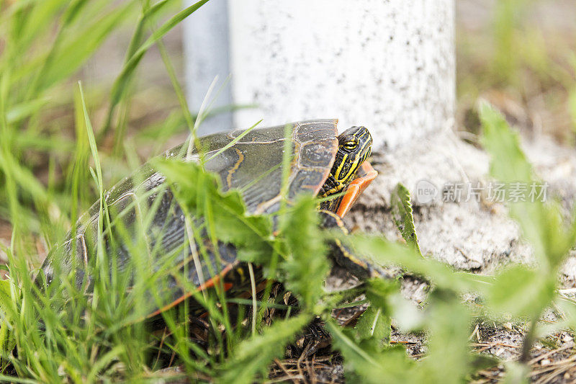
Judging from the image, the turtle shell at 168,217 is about 0.137 m long.
